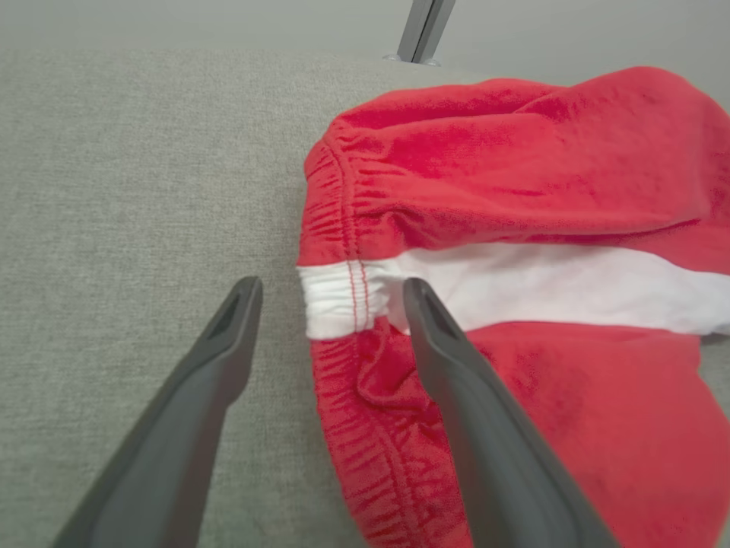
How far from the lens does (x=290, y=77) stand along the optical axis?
255 millimetres

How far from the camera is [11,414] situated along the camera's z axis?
109mm

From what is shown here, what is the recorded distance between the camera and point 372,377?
4.35 inches

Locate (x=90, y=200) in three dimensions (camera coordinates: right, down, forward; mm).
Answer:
(-122, -33, 156)

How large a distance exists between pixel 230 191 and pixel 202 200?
0.045 ft

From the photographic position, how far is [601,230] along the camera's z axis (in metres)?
0.15

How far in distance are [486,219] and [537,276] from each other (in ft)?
0.14

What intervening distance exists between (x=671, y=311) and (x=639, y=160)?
64 millimetres

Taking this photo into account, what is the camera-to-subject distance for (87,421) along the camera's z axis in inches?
4.44

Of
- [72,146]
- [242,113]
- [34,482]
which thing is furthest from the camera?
[242,113]

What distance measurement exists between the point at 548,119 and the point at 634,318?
0.313 ft

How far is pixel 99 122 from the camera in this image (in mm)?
186

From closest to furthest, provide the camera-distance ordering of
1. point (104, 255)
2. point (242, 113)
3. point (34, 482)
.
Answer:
point (34, 482) → point (104, 255) → point (242, 113)

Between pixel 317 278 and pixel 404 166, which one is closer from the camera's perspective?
pixel 317 278

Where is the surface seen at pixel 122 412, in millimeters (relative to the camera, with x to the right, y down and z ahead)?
(-79, 45, 116)

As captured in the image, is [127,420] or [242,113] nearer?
[127,420]

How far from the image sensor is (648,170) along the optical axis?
0.16 m

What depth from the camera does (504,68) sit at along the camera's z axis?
636 millimetres

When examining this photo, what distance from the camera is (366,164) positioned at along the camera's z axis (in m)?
0.14

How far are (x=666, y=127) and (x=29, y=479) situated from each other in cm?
27.0

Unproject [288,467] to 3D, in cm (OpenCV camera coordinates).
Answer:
(-2.5, 6.2, 12.0)

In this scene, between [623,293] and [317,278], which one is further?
[623,293]

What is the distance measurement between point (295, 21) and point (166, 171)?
1.532 feet
